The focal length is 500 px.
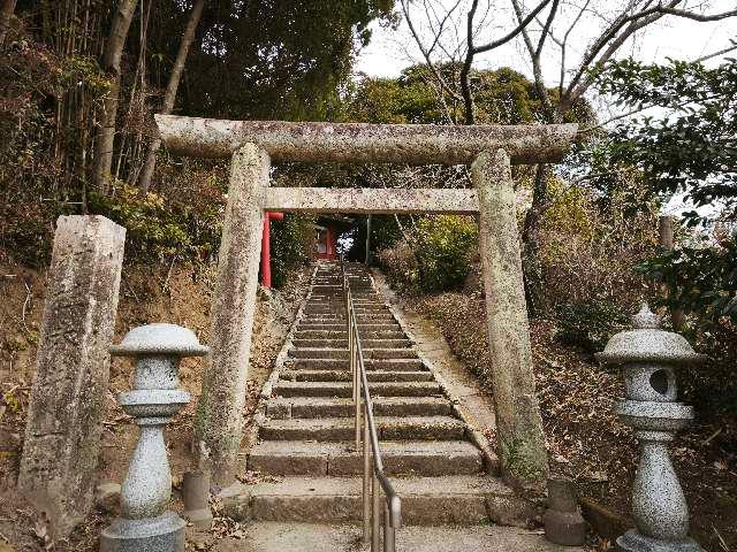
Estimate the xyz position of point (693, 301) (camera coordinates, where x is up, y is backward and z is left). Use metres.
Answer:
(-0.16, -3.00, -1.97)

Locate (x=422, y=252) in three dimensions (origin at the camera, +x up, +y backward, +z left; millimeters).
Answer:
(589, -12352, -1336)

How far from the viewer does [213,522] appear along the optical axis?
142 inches

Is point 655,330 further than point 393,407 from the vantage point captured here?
No

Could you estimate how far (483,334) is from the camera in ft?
26.7

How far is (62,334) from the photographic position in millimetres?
3129

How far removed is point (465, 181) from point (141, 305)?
828cm

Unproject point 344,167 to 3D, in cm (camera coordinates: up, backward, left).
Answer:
(339, -1544, 74)

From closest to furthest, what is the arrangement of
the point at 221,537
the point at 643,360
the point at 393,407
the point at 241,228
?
the point at 643,360
the point at 221,537
the point at 241,228
the point at 393,407

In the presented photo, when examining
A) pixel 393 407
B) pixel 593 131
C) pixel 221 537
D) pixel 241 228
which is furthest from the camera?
pixel 593 131

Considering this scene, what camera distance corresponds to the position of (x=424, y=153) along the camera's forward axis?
4.56 metres

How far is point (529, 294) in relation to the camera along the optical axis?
355 inches

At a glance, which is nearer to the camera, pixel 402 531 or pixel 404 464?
pixel 402 531

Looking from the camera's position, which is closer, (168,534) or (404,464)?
(168,534)

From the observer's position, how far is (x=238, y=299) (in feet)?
13.8

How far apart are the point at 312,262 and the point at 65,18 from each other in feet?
48.8

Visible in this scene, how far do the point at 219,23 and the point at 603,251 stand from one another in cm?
746

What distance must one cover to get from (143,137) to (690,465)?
22.8 ft

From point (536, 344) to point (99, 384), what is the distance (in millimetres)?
6112

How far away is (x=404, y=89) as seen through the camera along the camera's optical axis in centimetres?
1574

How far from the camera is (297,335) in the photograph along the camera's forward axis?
8.90 meters

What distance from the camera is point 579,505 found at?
12.3 ft

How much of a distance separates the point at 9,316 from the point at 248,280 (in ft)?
7.74
